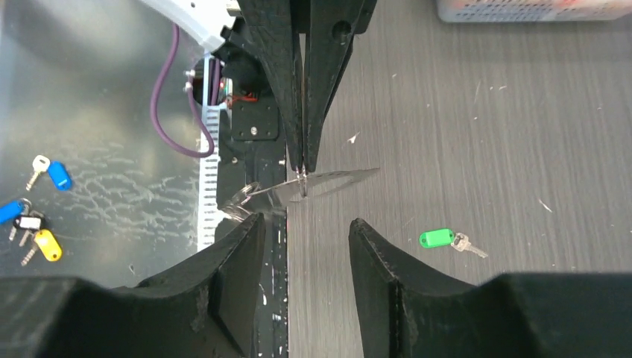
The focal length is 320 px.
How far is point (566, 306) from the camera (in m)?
0.033
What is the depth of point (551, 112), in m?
0.483
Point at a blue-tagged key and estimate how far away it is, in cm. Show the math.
Location: (58, 173)
Opposite edges: (52, 162), (67, 190)
Apparent span = √((67 − 52)² + (190 − 162)²) = 32 px
Real span ≈ 4.8 cm
Distance = focal length × real span ÷ apparent span = 320 × 4.8 ÷ 32 = 48.0 cm
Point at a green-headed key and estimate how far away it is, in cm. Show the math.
Location: (437, 238)
Opposite edges: (420, 241), (454, 235)
Apparent span = √((454 − 420)² + (241 − 235)²) = 35 px
Real span ≈ 4.9 cm
Distance = focal length × real span ÷ apparent span = 320 × 4.9 ÷ 35 = 44.8 cm
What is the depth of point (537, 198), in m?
0.463
